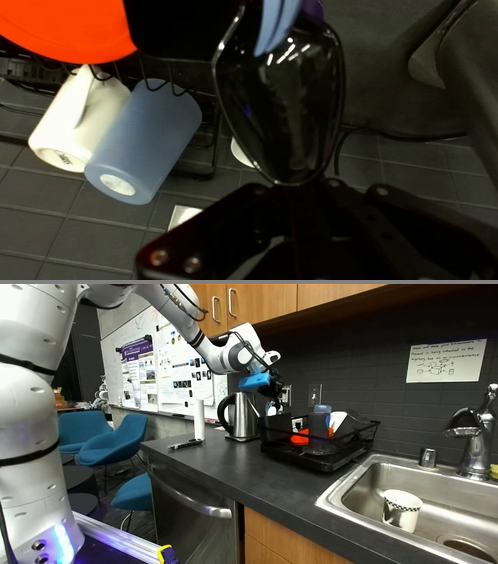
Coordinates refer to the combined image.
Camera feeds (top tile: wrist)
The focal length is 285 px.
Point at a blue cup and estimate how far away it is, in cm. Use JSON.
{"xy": [144, 140], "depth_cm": 28.7}
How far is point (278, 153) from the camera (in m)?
0.12
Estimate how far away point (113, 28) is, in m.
0.24
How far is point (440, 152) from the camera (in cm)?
41.9
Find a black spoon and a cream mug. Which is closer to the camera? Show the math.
Black spoon: at (280, 117), depth ≈ 11.5 cm
Cream mug: at (74, 119), depth ≈ 28.4 cm
Comparison: 11.5 < 28.4
Answer: black spoon
